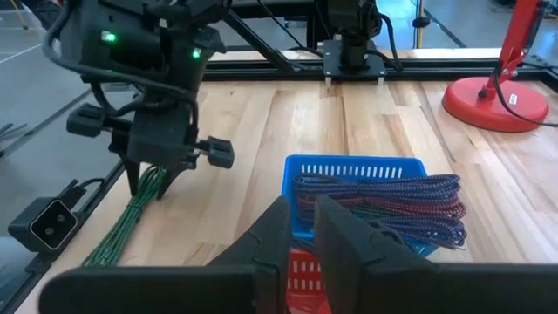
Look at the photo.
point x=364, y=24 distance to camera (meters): 0.526
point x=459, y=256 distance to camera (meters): 0.287
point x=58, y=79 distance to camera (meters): 2.751
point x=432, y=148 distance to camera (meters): 0.419
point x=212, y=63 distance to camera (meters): 0.671
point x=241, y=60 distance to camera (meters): 0.667
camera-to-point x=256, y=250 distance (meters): 0.063
